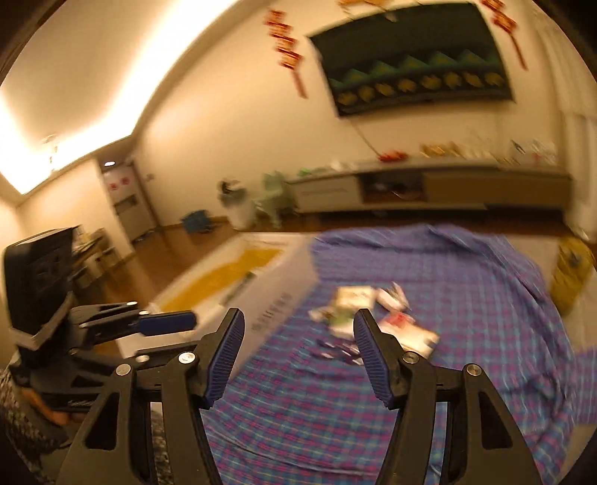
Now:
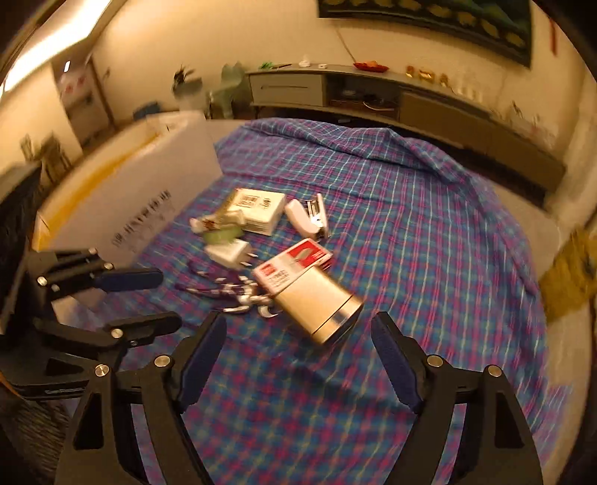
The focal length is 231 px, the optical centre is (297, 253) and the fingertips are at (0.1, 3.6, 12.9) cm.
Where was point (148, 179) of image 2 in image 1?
[273, 286]
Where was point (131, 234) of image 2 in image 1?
[263, 324]
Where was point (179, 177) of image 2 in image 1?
[293, 284]
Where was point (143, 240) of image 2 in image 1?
[269, 329]
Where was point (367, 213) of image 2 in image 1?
[429, 291]
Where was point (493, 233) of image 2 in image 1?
[511, 277]
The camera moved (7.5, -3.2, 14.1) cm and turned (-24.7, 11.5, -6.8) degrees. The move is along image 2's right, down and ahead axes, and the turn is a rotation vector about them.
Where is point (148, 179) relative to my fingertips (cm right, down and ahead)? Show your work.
In image 1: (273, 286)
Lens distortion: too large to triangulate
Estimated depth ≈ 23.8 cm
Right of the camera ≈ -18.9 cm
Down from the camera ≈ -9.5 cm
Offset = (right, down, depth) - fingertips = (-18.9, -9.5, 23.8) - (0.1, 3.6, 12.9) = (-19.0, -13.1, 10.9) cm
If I closed now, would that point be between the fingertips? no
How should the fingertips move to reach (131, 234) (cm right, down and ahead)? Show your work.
In image 1: (263, 324)
Lens distortion: too large to triangulate
Estimated depth ≈ 24.7 cm
Right of the camera ≈ -21.9 cm
Down from the camera ≈ -2.6 cm
Offset = (right, down, depth) - fingertips = (-21.9, -2.6, 24.7) - (0.1, 3.6, 12.9) = (-22.0, -6.2, 11.8) cm
If I closed now, would that point be between the fingertips? no
